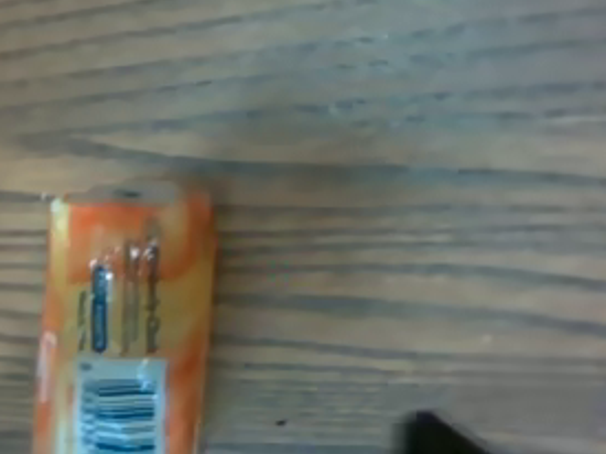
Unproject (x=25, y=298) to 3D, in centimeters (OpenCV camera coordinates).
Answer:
(-6.9, 1.8, 16.9)

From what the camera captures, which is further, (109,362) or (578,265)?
(578,265)

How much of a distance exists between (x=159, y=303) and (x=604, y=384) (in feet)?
0.34

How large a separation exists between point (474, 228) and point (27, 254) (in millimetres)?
105

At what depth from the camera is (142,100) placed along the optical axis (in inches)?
6.56

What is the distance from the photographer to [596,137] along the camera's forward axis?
0.551 feet

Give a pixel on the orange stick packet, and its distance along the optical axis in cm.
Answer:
(124,395), 11.7 cm

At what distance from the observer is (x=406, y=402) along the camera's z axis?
0.17m

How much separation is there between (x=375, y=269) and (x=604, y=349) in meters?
0.05

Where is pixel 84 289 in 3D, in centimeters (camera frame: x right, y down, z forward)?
(-3.6, 1.1, 11.5)

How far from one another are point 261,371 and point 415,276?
41 millimetres

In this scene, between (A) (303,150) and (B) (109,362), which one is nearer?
(B) (109,362)

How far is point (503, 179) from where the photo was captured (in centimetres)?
16.8

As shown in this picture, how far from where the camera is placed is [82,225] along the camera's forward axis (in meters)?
0.12

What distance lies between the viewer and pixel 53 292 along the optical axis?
0.12 metres

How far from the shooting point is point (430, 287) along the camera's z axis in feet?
0.56

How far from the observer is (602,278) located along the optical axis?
170 millimetres
